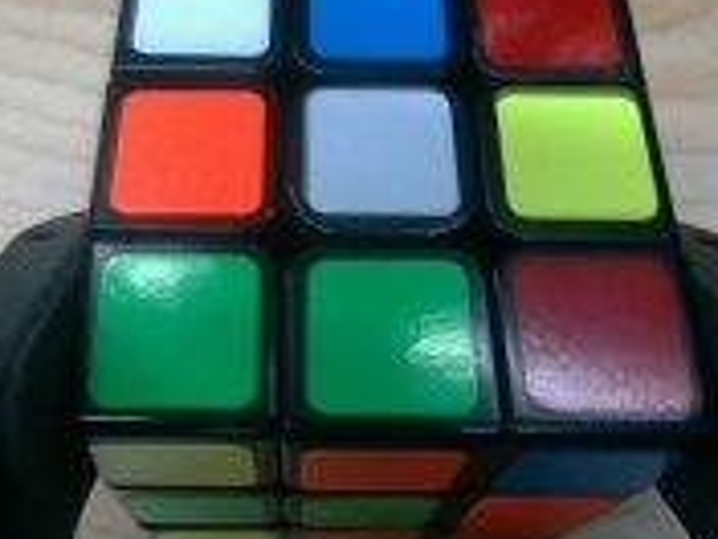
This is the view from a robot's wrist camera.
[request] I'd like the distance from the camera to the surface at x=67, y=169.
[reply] It's 156 mm away.
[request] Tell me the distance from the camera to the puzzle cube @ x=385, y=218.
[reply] Estimated at 82 mm.
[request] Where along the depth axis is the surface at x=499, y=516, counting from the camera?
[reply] It's roughly 93 mm from the lens.
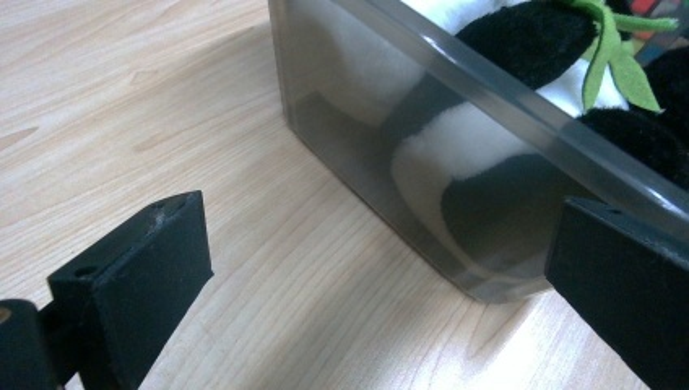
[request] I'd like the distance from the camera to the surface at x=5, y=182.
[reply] It's 199 mm away.
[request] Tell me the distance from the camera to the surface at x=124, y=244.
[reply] Estimated at 67 mm.
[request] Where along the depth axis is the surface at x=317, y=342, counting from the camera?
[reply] It's roughly 178 mm from the lens.
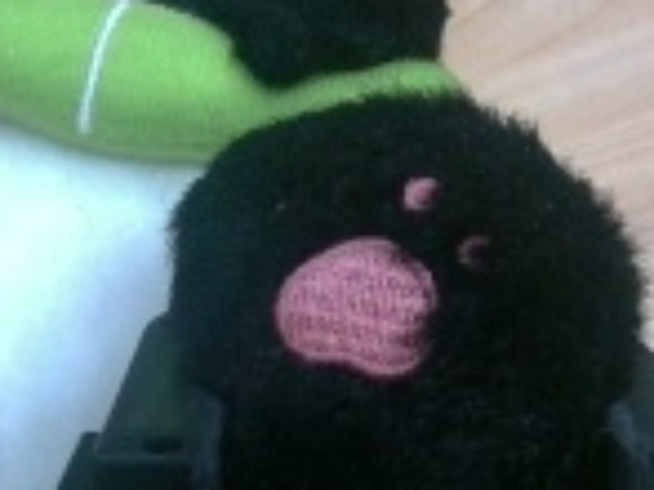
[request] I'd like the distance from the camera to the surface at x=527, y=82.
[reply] It's 264 mm away.
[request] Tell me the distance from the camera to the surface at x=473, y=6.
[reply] Estimated at 283 mm.
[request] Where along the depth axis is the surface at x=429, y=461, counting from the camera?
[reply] It's roughly 73 mm from the lens.
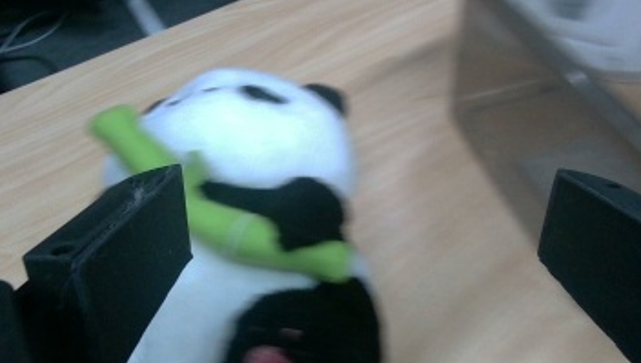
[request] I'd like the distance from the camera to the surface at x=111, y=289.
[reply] It's 66 mm away.
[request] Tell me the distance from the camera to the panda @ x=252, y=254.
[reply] Estimated at 154 mm.
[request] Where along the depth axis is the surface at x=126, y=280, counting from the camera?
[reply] It's roughly 69 mm from the lens.
